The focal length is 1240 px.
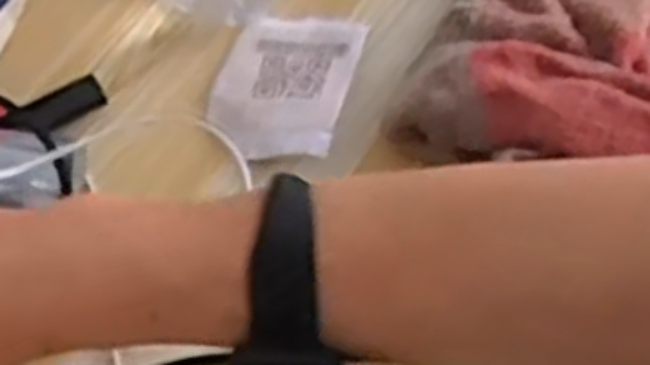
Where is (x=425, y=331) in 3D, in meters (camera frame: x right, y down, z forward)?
(0.030, 0.044, 0.369)

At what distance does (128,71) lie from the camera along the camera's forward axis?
1.875ft

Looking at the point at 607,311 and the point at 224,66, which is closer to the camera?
the point at 607,311

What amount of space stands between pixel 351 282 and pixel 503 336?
48mm

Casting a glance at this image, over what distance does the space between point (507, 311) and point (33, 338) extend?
14.5cm

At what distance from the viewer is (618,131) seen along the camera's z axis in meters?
0.49

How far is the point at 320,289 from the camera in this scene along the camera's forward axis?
36.8 cm

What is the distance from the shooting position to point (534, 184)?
1.168 feet

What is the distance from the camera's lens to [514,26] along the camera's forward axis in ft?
1.80

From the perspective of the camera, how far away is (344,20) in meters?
0.60

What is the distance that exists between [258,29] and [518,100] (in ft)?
0.50

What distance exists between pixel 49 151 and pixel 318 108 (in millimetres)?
120

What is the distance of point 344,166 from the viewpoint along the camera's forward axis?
54.2 centimetres

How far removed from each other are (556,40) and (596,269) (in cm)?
21.9

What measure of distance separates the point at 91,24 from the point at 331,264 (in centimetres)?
29.9

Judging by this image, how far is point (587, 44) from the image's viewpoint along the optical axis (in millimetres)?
542

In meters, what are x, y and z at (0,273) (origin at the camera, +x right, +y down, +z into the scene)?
(-0.100, 0.028, 0.382)

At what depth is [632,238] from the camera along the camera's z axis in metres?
0.34

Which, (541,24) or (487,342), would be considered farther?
(541,24)

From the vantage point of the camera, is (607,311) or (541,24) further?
(541,24)

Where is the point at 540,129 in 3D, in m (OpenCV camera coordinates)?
(0.086, -0.021, 0.494)
